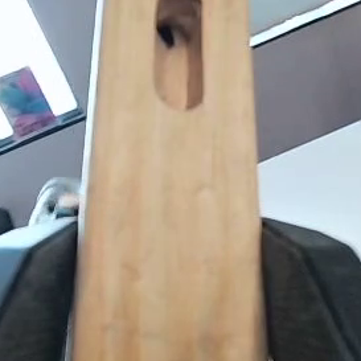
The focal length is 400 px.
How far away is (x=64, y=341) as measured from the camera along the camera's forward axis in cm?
8.0

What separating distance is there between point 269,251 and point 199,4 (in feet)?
0.213

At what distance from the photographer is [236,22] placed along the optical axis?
0.105 meters

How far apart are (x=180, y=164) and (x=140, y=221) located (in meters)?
0.016

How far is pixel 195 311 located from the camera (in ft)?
0.265

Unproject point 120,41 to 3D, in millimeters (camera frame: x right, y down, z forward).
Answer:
(-14, -33, 98)

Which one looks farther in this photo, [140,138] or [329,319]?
[140,138]

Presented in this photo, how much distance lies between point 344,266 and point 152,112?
0.170 feet

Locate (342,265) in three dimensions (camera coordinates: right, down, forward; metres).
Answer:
(0.027, 0.014, 0.068)

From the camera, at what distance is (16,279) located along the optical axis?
2.48 inches

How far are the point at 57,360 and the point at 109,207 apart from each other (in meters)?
0.033

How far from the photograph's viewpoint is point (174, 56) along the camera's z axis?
10.6cm

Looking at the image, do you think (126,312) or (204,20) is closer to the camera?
(126,312)

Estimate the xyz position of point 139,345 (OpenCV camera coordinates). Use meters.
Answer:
(-0.008, 0.033, 0.077)

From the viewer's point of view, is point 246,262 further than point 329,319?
Yes

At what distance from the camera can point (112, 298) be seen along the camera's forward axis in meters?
0.079

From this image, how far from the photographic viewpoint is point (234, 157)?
0.093 m

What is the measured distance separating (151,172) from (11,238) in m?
0.032

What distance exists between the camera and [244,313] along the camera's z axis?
0.269ft

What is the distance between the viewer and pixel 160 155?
0.297 ft
